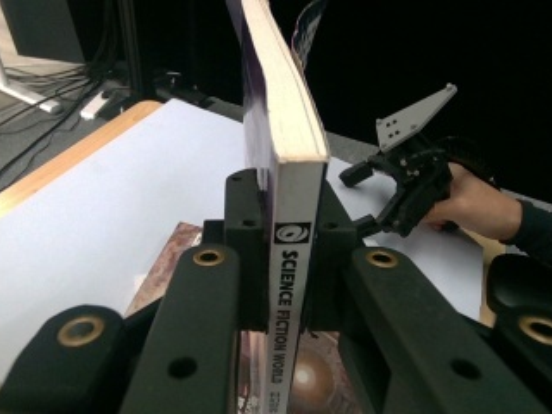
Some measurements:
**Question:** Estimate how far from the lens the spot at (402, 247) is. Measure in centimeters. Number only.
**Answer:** 45

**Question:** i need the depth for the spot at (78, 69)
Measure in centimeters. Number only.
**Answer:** 192

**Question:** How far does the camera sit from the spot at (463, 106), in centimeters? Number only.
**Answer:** 113

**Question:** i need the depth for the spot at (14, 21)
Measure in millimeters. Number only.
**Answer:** 1640

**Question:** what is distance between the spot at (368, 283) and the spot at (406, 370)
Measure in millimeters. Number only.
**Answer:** 18

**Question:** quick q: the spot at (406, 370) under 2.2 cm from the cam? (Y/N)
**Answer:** N

